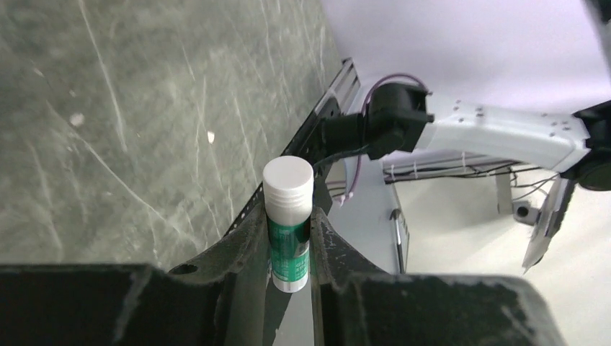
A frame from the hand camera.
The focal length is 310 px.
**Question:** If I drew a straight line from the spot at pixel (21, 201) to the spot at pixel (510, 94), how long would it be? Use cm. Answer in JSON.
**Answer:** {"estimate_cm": 74.8}

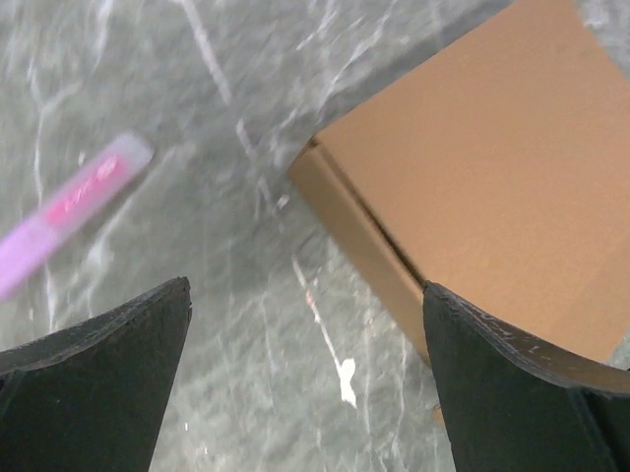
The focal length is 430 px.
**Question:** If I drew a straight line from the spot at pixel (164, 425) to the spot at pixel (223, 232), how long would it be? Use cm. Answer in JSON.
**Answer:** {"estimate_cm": 12.3}

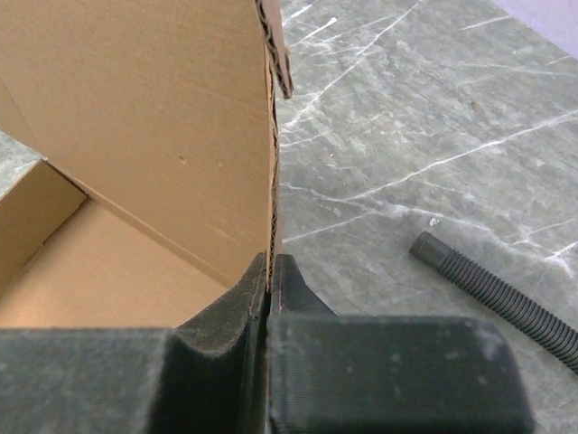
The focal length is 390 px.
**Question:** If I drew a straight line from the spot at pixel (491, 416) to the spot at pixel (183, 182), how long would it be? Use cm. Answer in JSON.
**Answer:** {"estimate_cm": 20.3}

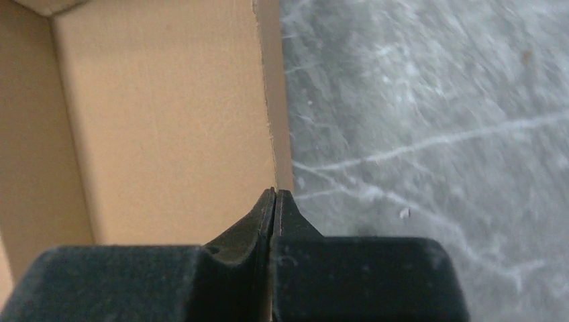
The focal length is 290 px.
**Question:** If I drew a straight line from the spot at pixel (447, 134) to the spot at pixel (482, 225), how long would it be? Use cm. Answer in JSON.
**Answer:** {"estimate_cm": 8.0}

